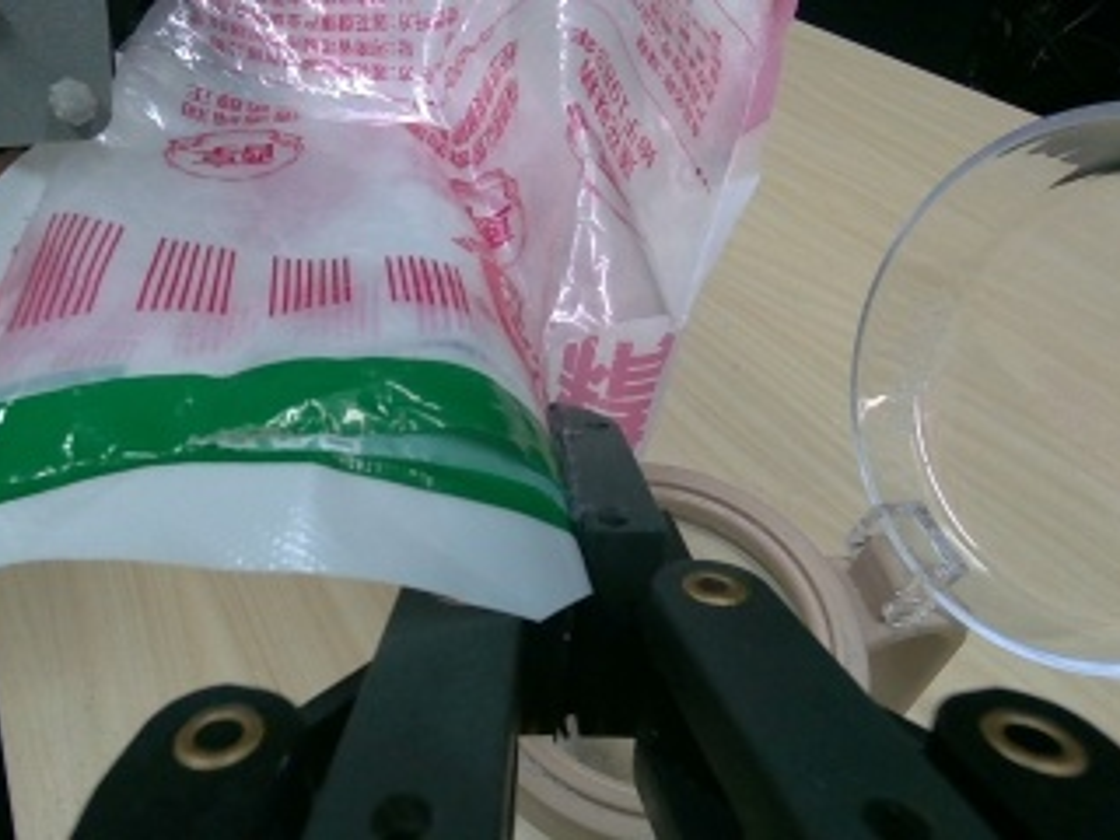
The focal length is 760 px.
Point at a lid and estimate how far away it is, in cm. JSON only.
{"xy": [1016, 236], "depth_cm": 13.1}
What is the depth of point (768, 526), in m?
0.16
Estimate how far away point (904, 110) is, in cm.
46.2
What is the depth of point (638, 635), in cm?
8.0
